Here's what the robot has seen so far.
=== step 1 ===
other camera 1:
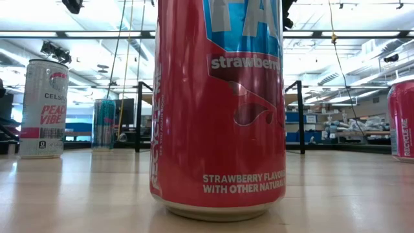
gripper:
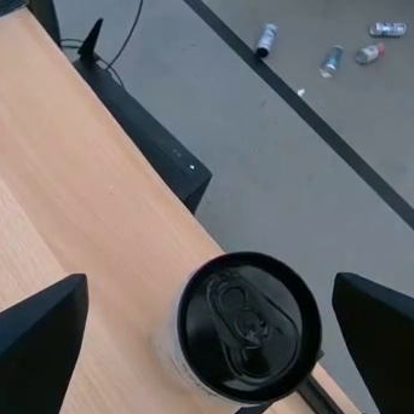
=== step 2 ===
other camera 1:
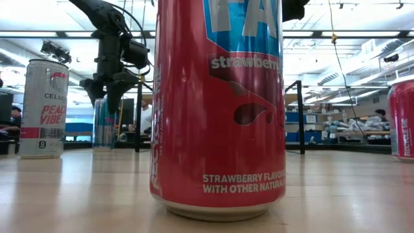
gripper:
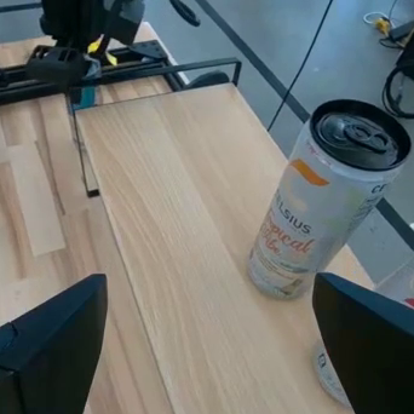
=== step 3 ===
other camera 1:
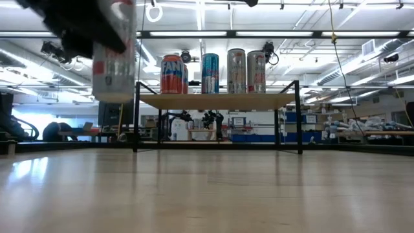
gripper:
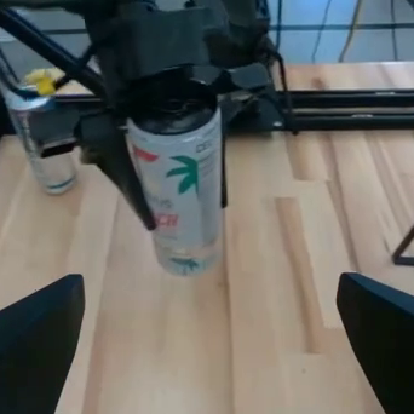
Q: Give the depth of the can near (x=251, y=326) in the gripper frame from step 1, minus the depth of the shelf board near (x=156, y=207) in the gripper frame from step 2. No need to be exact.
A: -22 cm.
